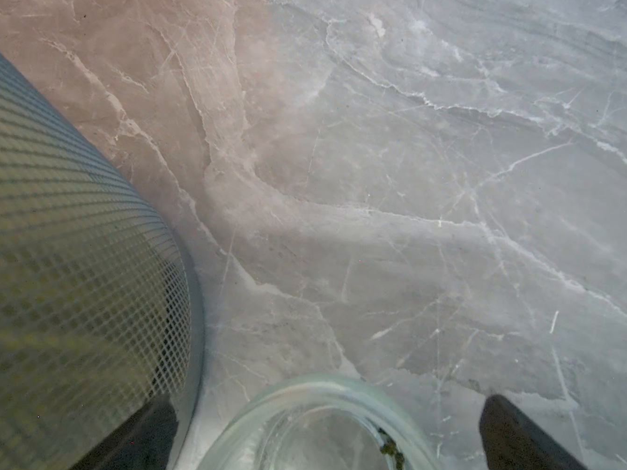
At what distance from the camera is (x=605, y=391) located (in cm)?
13.9

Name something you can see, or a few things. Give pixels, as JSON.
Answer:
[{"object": "short clear jar", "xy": [314, 461]}]

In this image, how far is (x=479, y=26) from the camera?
227 millimetres

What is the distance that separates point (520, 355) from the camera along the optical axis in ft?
0.488

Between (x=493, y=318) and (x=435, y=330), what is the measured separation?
30mm

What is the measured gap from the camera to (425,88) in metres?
0.212

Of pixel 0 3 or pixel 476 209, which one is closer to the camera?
pixel 476 209

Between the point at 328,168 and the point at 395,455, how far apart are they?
14.7 centimetres

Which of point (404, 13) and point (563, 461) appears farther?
point (404, 13)

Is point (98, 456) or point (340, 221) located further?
point (340, 221)

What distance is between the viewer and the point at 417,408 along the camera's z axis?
0.479 ft

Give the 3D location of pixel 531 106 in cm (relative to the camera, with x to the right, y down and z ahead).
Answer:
(14.2, -7.8, 19.7)

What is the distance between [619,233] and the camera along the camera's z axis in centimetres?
16.3

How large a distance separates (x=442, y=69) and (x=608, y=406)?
0.202 metres

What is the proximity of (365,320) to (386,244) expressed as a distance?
0.136 feet

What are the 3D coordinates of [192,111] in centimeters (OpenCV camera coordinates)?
(-8.5, -8.2, 22.7)

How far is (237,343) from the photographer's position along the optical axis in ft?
0.546

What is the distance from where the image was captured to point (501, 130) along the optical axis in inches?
7.62
